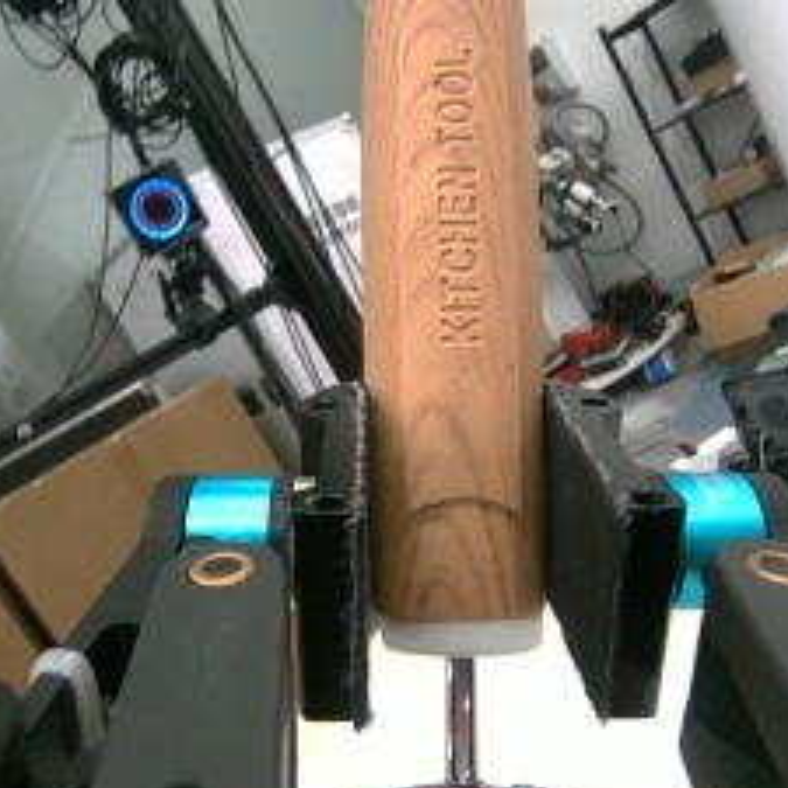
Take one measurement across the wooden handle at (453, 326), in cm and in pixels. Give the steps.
Physical size ≈ 2.4 cm
Endpoints: (366, 329), (541, 324)
Apparent size = √((541 - 366)² + (329 - 324)²) = 175 px
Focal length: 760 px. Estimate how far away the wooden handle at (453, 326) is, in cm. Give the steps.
Depth = focal length · physical size / apparent size = 760 · 2.4 / 175 = 10.4 cm
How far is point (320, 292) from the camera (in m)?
1.451
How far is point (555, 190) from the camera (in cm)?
307.1
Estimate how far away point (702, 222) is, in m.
3.055
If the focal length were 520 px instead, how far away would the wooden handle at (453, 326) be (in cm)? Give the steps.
Depth = focal length · physical size / apparent size = 520 · 2.4 / 175 = 7.1 cm
